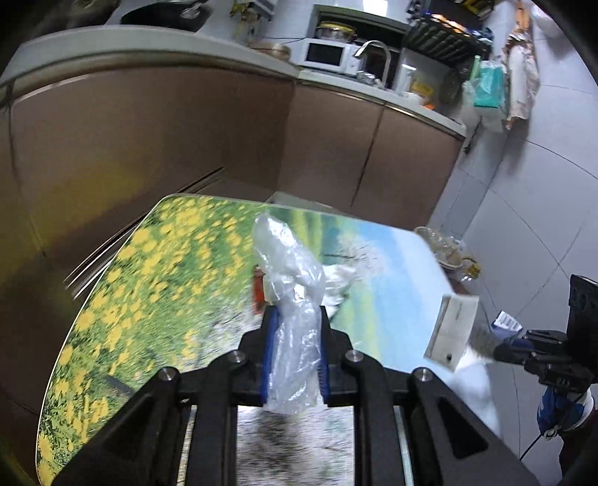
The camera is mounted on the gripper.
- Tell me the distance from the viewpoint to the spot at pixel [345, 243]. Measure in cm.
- Roughly 40.9 cm
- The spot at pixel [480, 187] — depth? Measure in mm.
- Roughly 827 mm
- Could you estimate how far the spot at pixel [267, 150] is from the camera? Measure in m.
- Roughly 0.995 m
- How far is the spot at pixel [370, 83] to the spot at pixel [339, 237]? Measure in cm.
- Roughly 139.1 cm
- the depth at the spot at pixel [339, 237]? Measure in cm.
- Roughly 42.2 cm
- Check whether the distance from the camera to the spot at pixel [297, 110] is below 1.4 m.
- Yep
